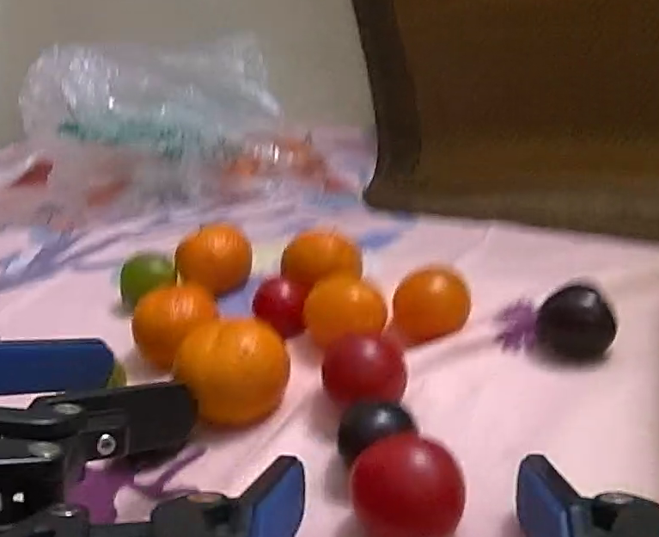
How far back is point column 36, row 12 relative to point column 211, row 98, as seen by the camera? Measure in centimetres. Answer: 17.7 cm
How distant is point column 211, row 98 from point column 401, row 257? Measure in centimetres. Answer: 24.0 cm
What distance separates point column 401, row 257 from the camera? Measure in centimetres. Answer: 32.6 cm
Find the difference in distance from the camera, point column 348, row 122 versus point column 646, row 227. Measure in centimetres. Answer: 18.9 cm
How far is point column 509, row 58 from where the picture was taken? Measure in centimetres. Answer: 38.4 cm
